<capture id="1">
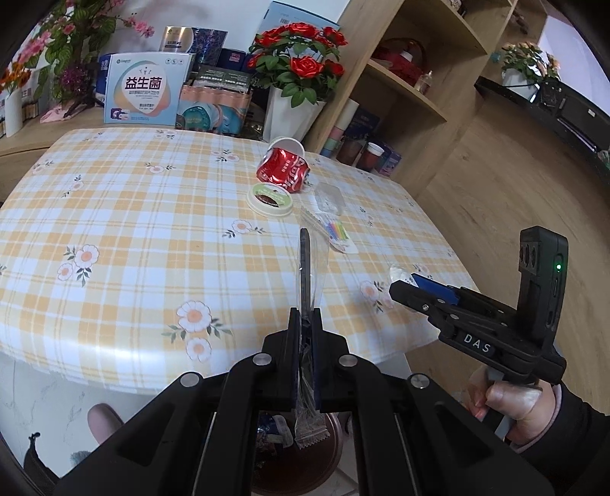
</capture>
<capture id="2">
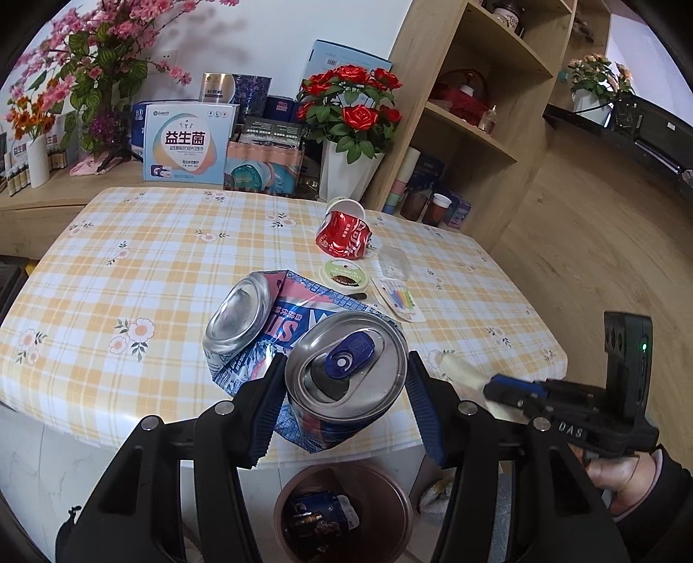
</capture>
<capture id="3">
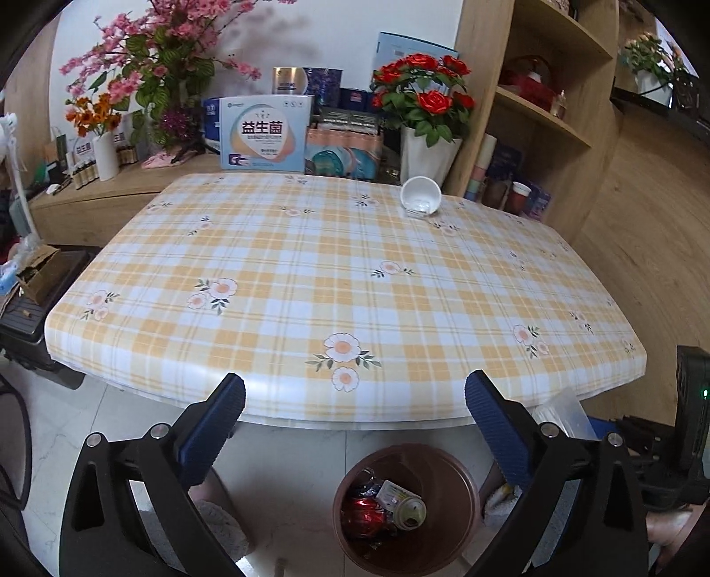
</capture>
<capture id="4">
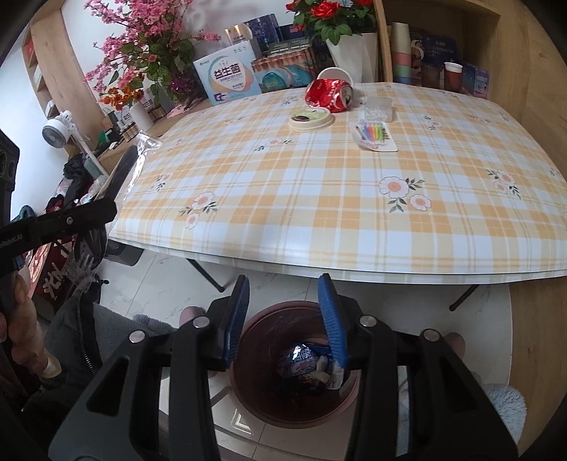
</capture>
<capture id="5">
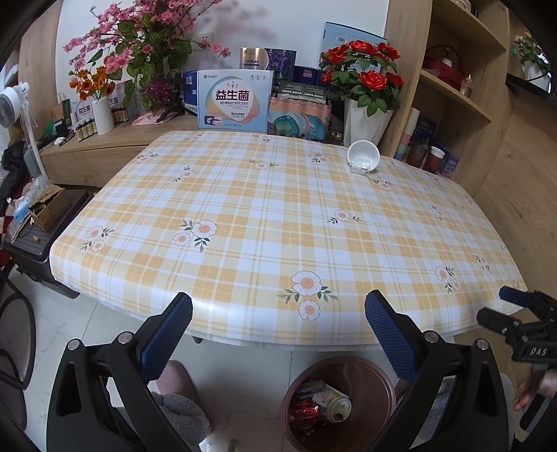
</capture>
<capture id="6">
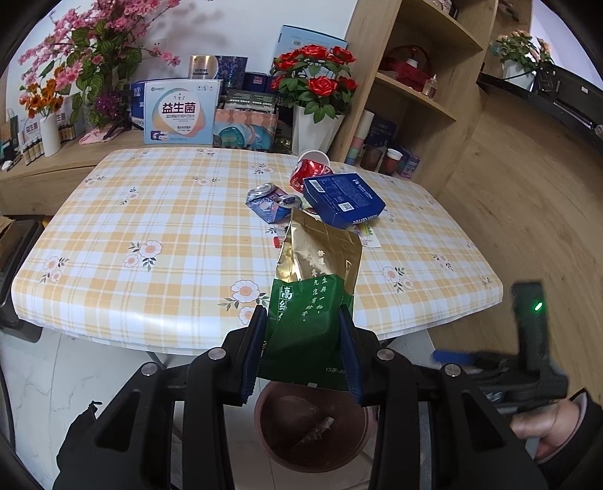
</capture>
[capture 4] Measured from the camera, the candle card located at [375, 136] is 307mm away.
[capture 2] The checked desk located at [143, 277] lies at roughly 319mm from the camera.
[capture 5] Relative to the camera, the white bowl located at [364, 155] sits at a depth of 506mm.
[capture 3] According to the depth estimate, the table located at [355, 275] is 382mm from the camera.
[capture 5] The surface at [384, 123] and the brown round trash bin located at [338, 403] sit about 891mm from each other.
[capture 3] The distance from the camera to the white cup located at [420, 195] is 547mm.
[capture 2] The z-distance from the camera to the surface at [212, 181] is 652mm.
